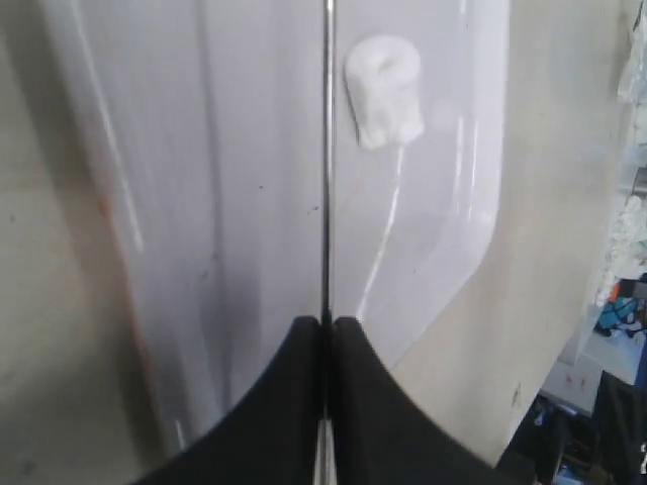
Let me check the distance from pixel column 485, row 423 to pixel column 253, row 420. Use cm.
~33.3 cm
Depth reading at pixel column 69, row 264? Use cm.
8.8 cm.
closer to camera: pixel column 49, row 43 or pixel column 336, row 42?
Closer: pixel column 49, row 43
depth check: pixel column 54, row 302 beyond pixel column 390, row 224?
no
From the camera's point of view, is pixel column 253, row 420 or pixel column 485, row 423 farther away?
Pixel column 485, row 423 is the farther one.
